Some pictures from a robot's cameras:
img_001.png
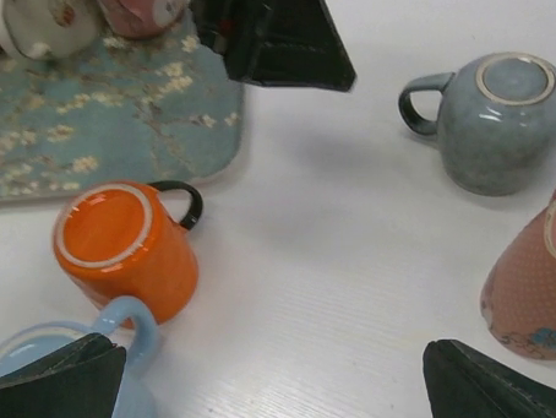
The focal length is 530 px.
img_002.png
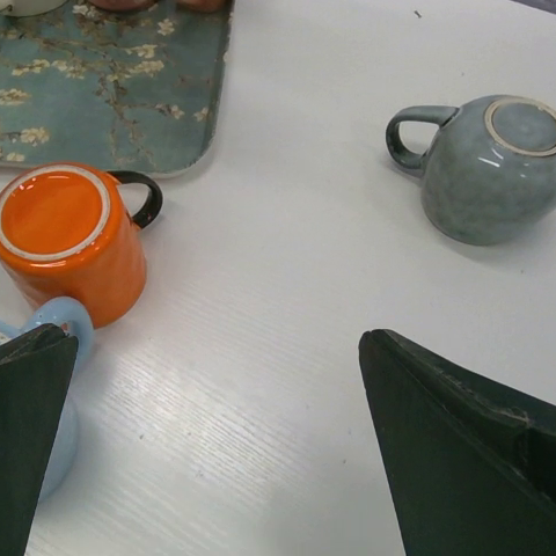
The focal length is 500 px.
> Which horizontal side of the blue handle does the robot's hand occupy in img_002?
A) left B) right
B) right
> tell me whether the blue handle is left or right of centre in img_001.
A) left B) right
A) left
